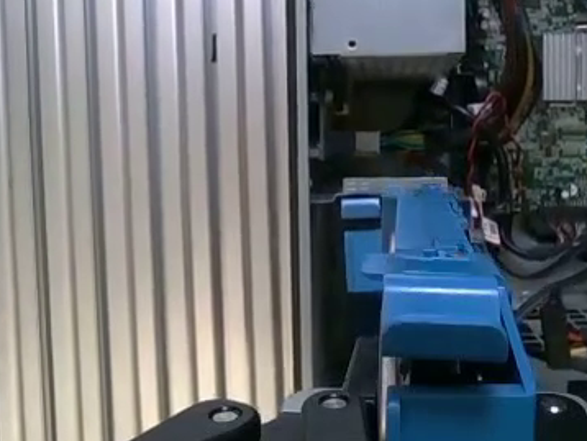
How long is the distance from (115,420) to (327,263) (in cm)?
25.0

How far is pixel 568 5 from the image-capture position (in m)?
0.374

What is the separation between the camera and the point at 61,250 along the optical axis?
0.458 meters

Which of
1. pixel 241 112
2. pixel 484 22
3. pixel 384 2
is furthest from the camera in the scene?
pixel 241 112

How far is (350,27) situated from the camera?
0.254m

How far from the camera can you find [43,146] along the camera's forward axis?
1.481 ft

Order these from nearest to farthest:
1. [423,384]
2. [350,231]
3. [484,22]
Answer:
[423,384]
[350,231]
[484,22]

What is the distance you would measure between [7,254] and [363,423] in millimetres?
409

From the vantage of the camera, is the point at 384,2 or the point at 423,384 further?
the point at 384,2

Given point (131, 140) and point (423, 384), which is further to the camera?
point (131, 140)

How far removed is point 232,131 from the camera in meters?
0.440

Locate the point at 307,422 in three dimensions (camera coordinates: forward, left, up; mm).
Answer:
(113, -3, -34)

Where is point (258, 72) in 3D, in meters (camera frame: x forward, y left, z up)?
(0.434, 0.023, 0.099)

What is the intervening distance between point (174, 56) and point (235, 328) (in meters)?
0.187

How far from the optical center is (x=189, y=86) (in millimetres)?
439

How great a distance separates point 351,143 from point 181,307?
21.3 cm

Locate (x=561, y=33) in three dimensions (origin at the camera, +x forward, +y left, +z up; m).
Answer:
(0.374, -0.164, 0.115)

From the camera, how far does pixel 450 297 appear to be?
0.360ft

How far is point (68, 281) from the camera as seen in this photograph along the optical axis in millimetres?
463

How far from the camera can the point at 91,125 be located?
45.1 centimetres

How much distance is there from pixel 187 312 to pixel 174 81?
155mm

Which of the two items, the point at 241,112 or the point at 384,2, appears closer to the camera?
the point at 384,2

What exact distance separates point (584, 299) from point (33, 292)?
36.4 centimetres
